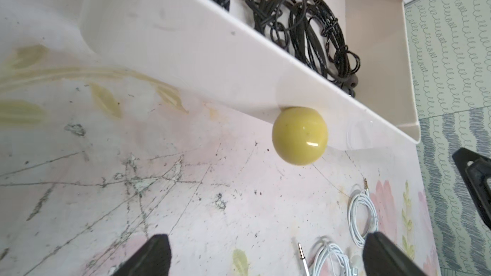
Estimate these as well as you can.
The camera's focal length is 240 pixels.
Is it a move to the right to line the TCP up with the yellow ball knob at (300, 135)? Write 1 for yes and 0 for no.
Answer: 1
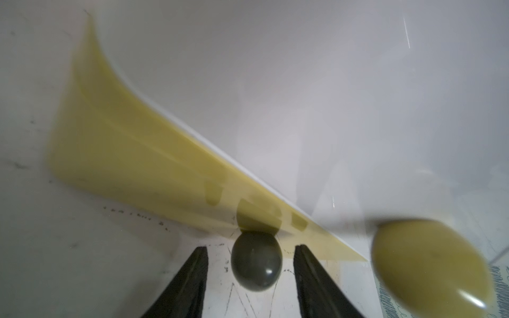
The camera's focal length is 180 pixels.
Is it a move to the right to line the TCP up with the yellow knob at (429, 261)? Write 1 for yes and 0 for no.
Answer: 1
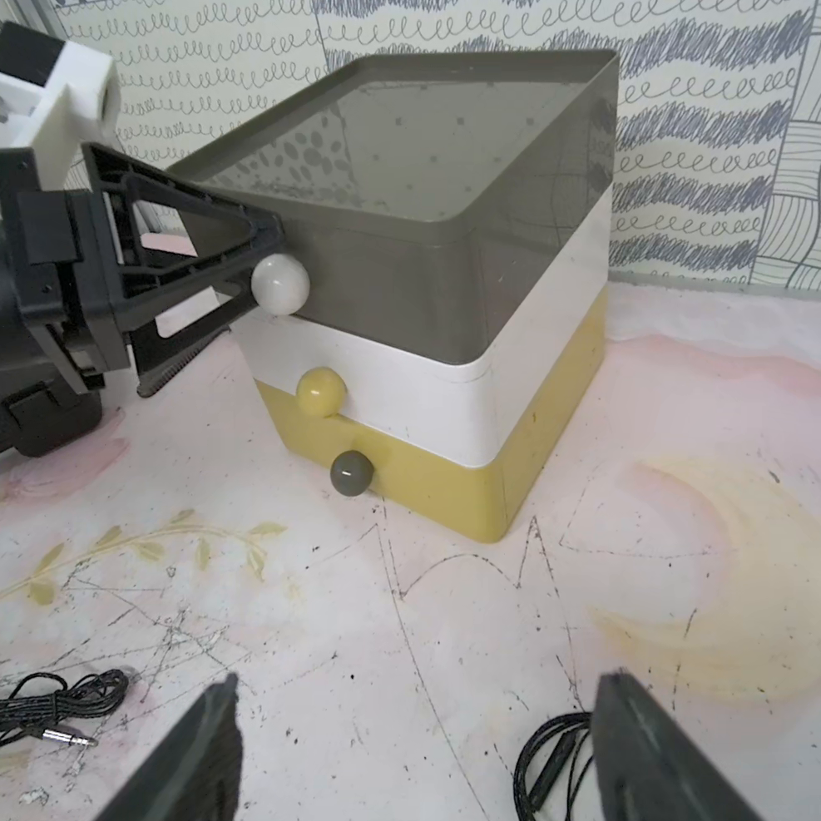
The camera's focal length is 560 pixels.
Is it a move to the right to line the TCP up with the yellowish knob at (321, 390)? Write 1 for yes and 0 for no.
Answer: 0
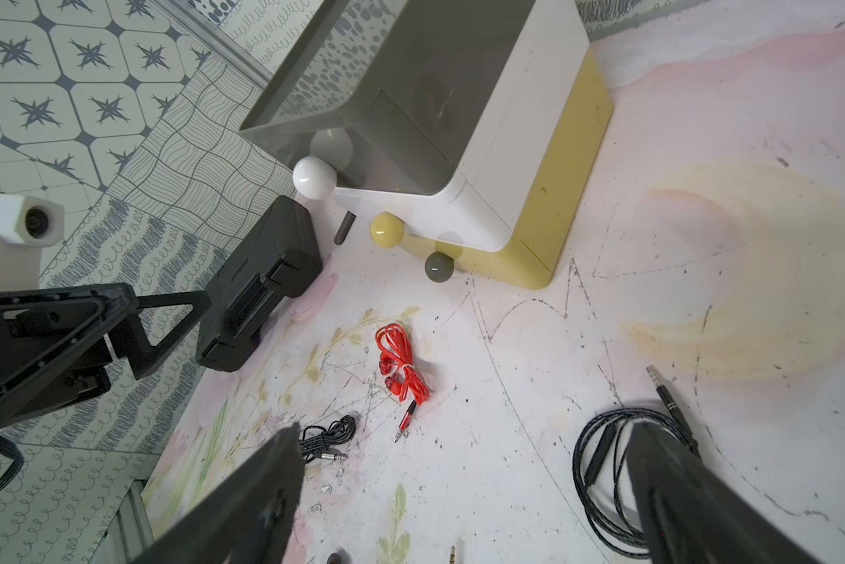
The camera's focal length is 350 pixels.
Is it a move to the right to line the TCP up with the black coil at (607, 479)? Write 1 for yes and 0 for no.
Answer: 1
